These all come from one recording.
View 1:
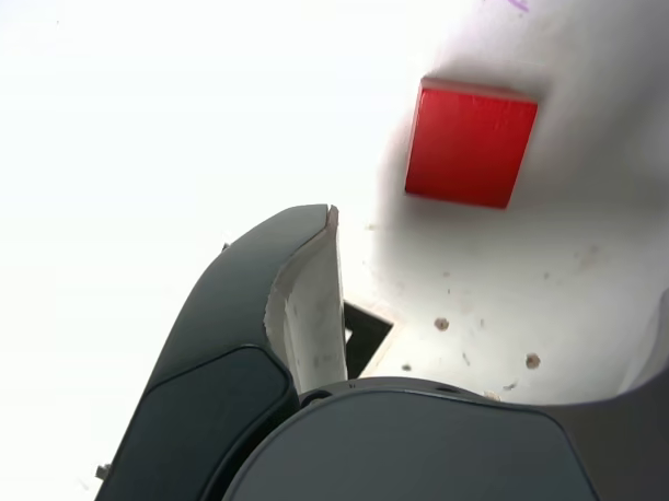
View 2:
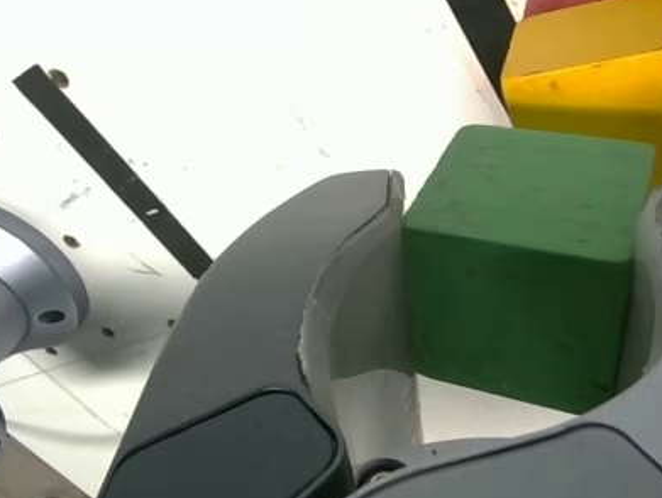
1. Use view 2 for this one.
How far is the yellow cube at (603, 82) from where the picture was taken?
That's 143 mm.
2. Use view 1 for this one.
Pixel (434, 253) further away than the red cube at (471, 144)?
Yes.
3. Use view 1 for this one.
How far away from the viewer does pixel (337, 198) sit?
216 mm from the camera.
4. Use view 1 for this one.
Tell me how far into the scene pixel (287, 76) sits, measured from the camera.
Roughly 193 mm.
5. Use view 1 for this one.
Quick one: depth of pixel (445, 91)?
Roughly 151 mm.
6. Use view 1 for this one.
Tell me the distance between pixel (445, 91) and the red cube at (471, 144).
They're about 22 mm apart.
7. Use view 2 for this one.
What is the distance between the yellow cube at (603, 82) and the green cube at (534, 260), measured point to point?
Estimated: 65 mm.
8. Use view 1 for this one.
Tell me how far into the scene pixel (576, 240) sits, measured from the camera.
I'd say 203 mm.
